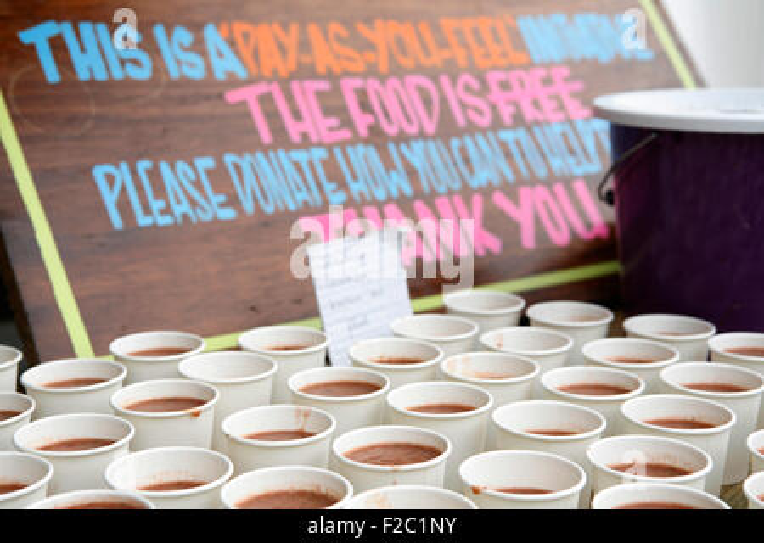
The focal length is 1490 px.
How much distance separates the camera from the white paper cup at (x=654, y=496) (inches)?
~37.2 inches
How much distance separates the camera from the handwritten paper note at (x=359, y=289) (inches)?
~51.0 inches
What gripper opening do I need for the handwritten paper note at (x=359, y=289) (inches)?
~4.5 inches
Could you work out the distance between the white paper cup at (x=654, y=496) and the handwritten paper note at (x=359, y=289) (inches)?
~16.5 inches
